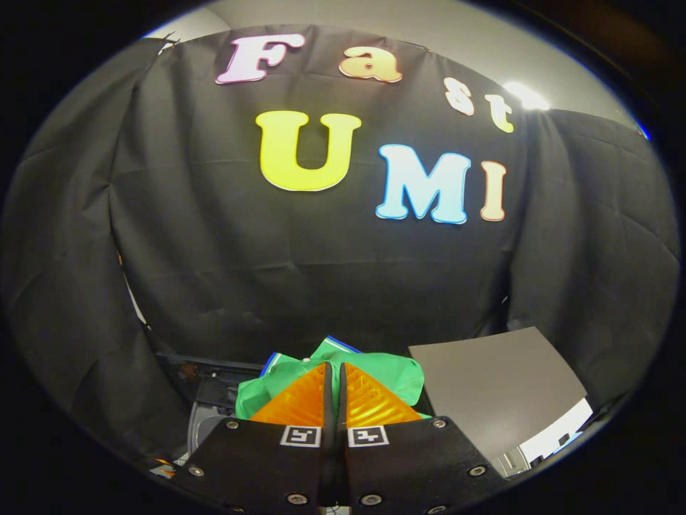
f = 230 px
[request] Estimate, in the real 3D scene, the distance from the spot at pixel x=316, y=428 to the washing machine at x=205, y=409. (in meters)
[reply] The distance is about 0.544 m.
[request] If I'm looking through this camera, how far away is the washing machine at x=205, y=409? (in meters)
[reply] Somewhere near 0.358 m.
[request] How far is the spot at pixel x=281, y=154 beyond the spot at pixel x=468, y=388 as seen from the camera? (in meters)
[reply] Roughly 0.373 m.
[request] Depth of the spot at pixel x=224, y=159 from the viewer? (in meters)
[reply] The depth is 0.602 m.
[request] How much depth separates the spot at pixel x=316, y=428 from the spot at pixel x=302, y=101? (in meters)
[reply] It's 0.541 m deeper.
